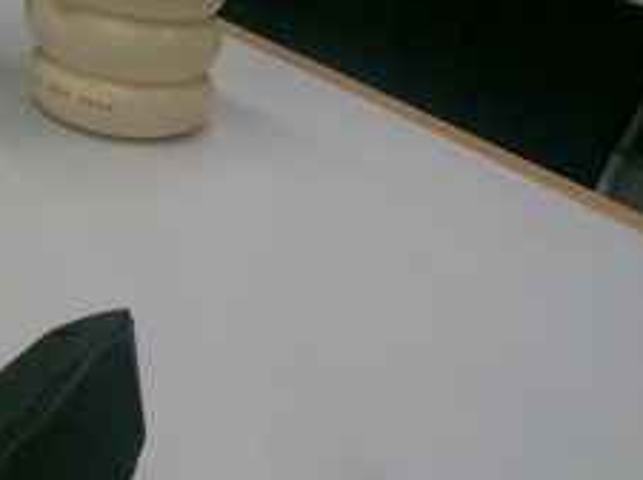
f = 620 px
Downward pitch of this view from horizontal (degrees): 29
